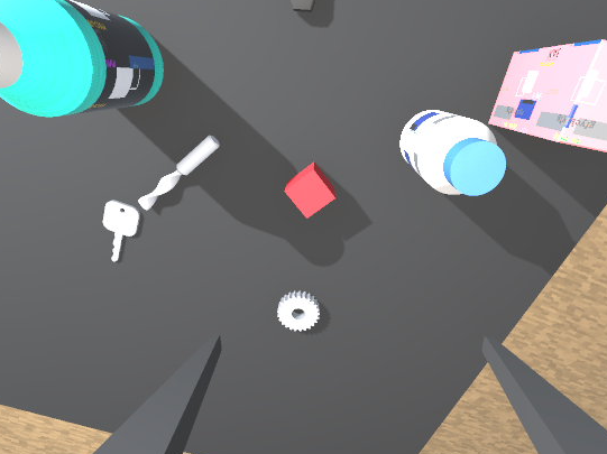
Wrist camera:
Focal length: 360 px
What distance is the box @ 598,99 from the camera at in cm? Leave out the unit. 17.9
The key @ 120,223 nearer to the lens than the cube @ 310,190? True or false? false
Estimate the distance that separates the box @ 598,99 and the key @ 120,223. (Unit: cm) Leave out the unit. 34.5
Which is closer to where the photo was taken from, the gear @ 299,303 or the bottle @ 452,153? bottle
Guess how far the surface at 351,131 is from the lens. (Unit: cm) Leave out the unit. 28.1
Distance from the bottle @ 452,153 to the cube @ 310,190 in cm? Leave out the unit. 11.0
What's the distance to the surface at 561,47 from the camera position in cm? Leave out the unit. 20.0
More than 40 cm between the camera and the surface at 340,21? True or false? false
